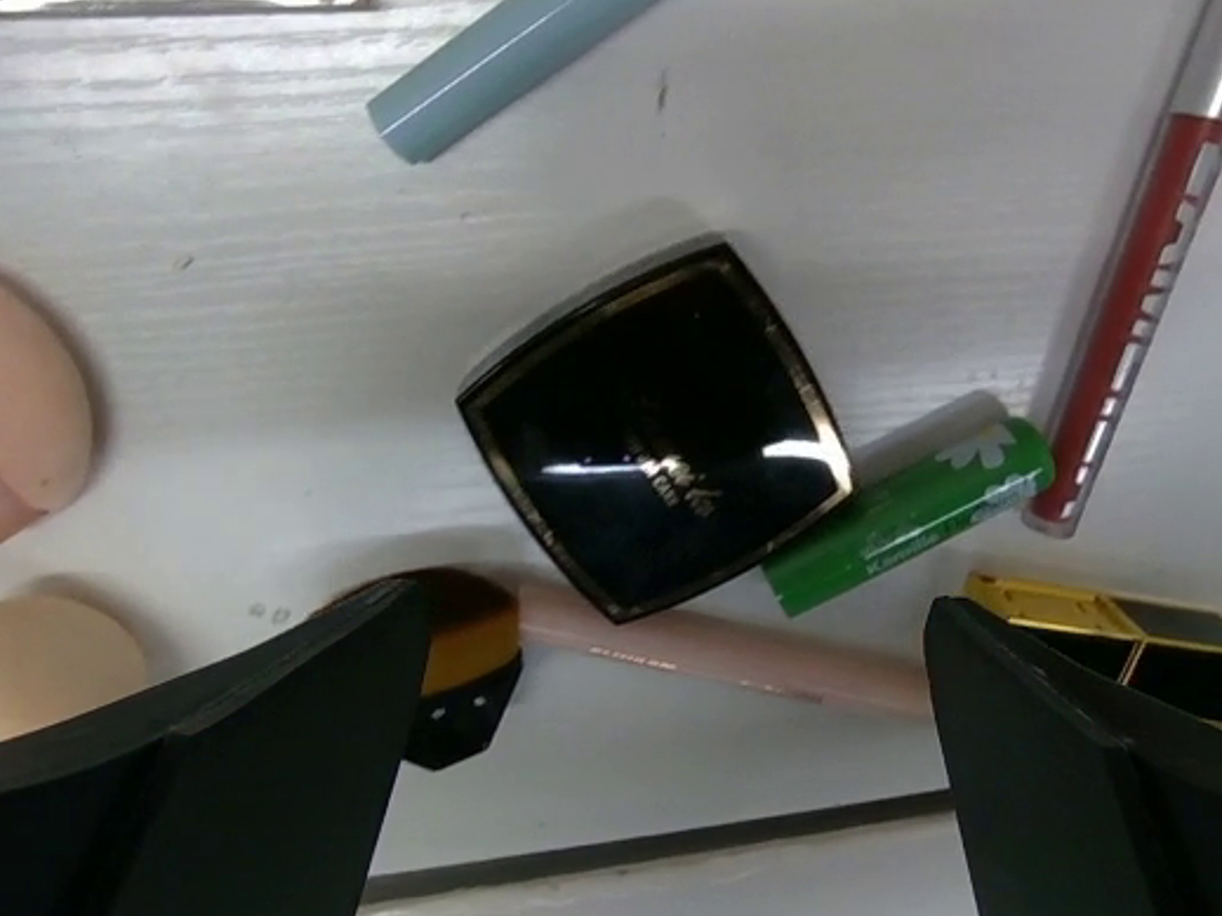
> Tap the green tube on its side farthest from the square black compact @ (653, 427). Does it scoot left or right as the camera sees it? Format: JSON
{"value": "left"}
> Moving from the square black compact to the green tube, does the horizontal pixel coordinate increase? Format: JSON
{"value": "yes"}
